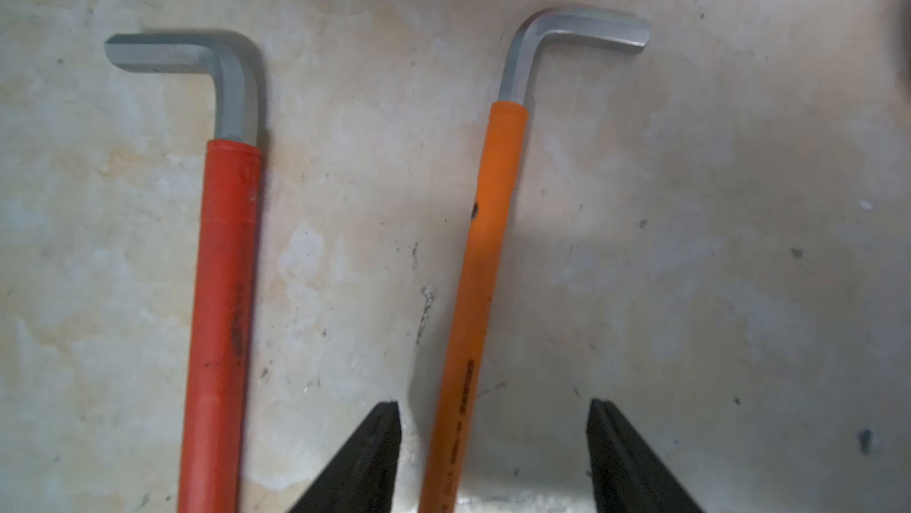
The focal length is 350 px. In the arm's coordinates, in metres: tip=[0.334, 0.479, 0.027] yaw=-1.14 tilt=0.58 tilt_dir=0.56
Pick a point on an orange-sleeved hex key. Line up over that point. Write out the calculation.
Orange-sleeved hex key: at (586, 23)
Where the gripper would land: (481, 413)
Gap right in the image ~ 0.032 m
Gap up in the image ~ 0.108 m
Image right, in the arm's axes = (cos(yaw), sin(yaw)) = (cos(-1.14), sin(-1.14)) = (0.418, -0.909)
Image up, in the arm's axes = (-sin(yaw), cos(yaw)) = (0.909, 0.418)
Move = gap right * image right + gap up * image up = 0.032 * (0.418, -0.909) + 0.108 * (0.909, 0.418) = (0.112, 0.016) m
Target = tip + move = (0.334, 0.479) + (0.112, 0.016) = (0.446, 0.495) m
Distance to move = sqrt(0.112**2 + 0.016**2) = 0.113 m
Already lined up (within 0.02 m)? 0.113 >= 0.02, so no
